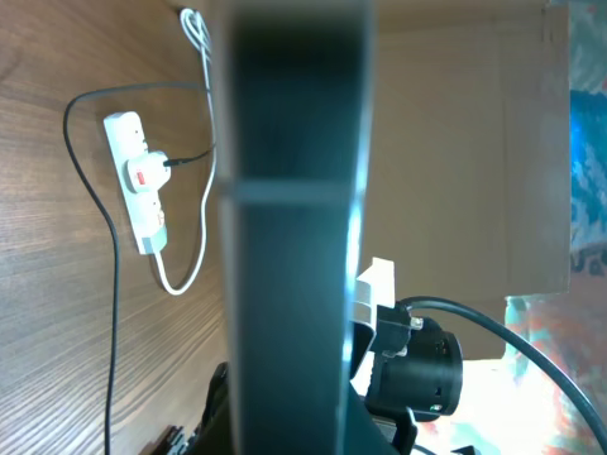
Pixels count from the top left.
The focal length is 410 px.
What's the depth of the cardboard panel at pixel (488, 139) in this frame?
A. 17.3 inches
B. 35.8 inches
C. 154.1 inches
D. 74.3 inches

B

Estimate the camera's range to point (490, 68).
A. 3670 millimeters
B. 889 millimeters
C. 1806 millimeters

B

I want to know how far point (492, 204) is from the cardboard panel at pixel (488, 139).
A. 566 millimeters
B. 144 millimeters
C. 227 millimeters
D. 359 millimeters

B

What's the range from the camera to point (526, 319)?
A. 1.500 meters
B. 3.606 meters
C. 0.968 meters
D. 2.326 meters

D

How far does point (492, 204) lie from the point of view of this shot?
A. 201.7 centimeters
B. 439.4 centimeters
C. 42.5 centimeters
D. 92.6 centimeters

D

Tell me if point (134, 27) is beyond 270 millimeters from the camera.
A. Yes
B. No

A

